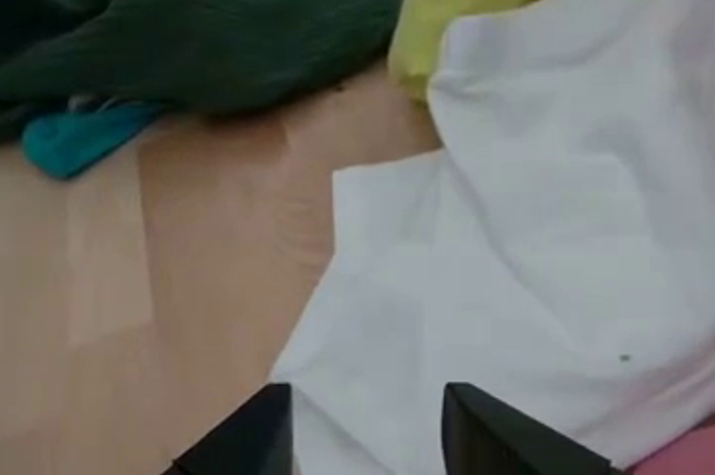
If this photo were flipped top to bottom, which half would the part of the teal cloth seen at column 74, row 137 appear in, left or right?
Left

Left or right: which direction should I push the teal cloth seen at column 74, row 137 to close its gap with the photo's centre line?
Right

